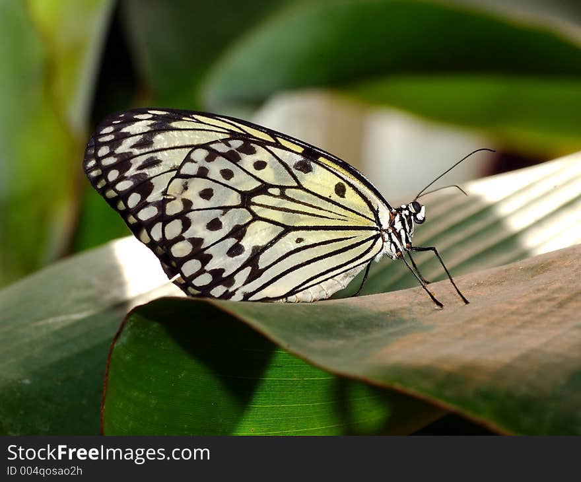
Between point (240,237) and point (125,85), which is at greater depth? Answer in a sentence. Point (125,85) is further.
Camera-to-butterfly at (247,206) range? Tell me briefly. Around 18.5 cm.
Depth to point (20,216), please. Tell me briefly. Close to 21.0 cm.
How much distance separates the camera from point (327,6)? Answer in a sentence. I'd say 22.2 cm.
